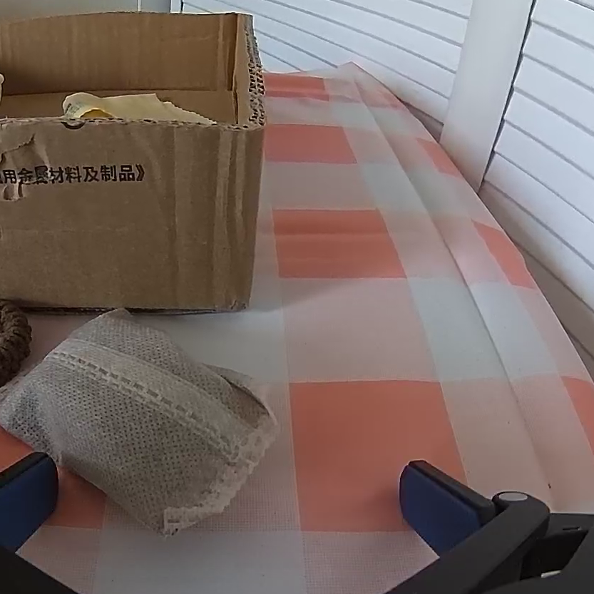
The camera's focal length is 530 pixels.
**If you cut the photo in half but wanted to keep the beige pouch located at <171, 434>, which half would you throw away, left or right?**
Right.

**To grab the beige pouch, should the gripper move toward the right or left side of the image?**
Left.

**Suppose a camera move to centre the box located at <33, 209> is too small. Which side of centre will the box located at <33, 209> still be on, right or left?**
Left.

